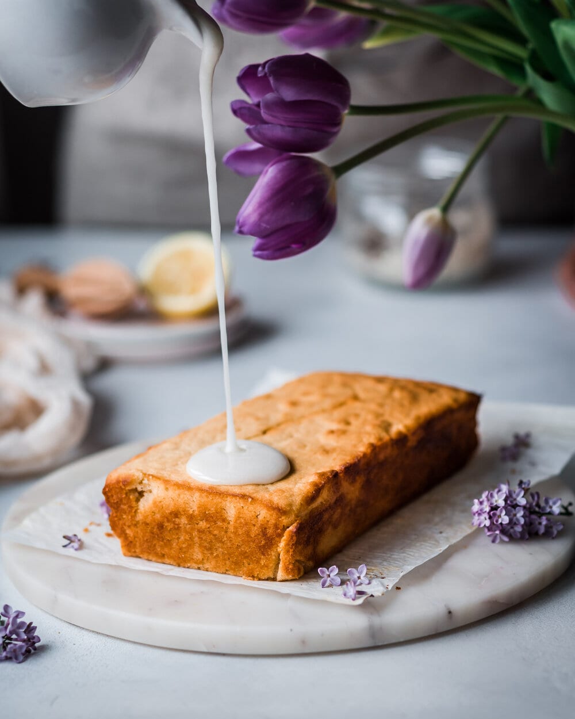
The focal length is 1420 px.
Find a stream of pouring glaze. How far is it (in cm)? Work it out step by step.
Pixel: (233, 448)
Endpoints: (200, 14), (236, 481)
Span in the image = √((236 - 200)² + (481 - 14)²) = 468 px
Actual span ≈ 23.8 cm
Depth = focal length · actual span / span in the image = 1420 · 23.8 / 468 = 72.2 cm
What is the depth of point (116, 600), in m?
0.693
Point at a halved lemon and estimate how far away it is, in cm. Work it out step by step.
Pixel: (181, 275)
Endpoints: (168, 316), (195, 232)
Span in the image = √((195 - 168)² + (316 - 232)²) = 88 px
Actual span ≈ 7.2 cm
Depth = focal length · actual span / span in the image = 1420 · 7.2 / 88 = 116.2 cm
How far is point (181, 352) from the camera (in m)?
1.094
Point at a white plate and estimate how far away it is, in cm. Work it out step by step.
Pixel: (153, 334)
Endpoints: (62, 336), (245, 330)
Span in the image = √((245 - 62)² + (336 - 330)²) = 183 px
Actual span ≈ 14.1 cm
Depth = focal length · actual span / span in the image = 1420 · 14.1 / 183 = 109.4 cm
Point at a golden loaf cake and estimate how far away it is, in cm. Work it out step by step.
Pixel: (322, 482)
Endpoints: (118, 536), (474, 413)
Span in the image = √((474 - 118)² + (536 - 413)²) = 377 px
Actual span ≈ 19.7 cm
Depth = focal length · actual span / span in the image = 1420 · 19.7 / 377 = 74.2 cm
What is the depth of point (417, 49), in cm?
148.0
